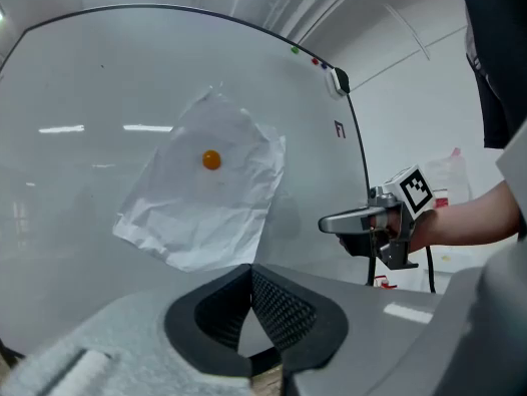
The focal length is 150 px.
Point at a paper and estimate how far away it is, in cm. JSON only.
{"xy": [204, 192], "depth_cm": 23.8}
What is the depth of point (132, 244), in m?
0.185
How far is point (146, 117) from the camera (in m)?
0.210
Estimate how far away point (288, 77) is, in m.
0.363
